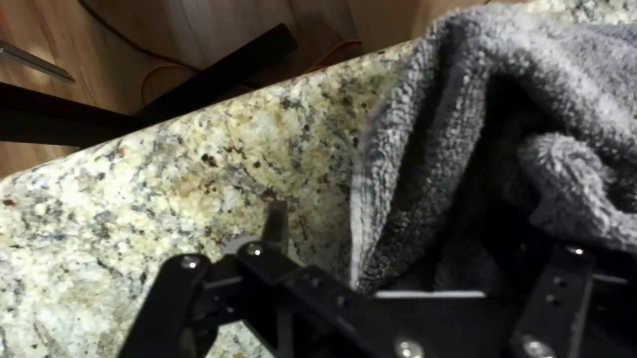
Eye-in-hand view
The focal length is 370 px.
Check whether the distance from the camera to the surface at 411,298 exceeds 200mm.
No
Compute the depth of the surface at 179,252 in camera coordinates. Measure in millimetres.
The camera is 200mm from the surface at 179,252.
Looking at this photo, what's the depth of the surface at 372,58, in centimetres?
The camera is 20.4cm from the surface at 372,58.
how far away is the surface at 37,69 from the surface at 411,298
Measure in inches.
They're about 47.6in apart.
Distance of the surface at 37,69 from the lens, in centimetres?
Maybe 96.6cm.
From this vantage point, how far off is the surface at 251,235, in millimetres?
Depth: 200mm.
